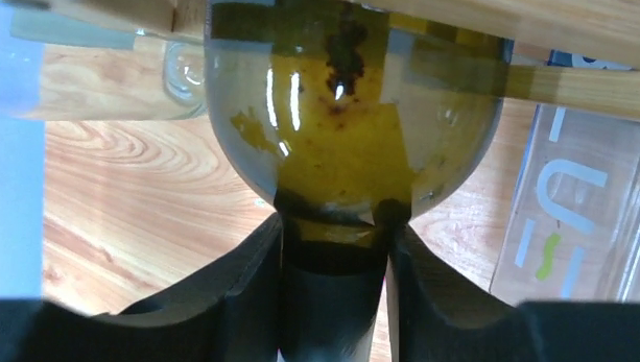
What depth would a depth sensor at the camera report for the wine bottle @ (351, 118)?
3.8 inches.
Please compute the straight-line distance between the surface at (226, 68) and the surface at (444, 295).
2.7 inches.
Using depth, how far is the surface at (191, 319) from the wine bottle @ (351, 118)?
2.1 inches.
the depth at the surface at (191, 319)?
2.5 inches.
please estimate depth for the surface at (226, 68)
4.1 inches.
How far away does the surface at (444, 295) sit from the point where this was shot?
3.2 inches.
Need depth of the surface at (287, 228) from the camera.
4.8 inches.
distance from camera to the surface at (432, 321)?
2.5 inches.
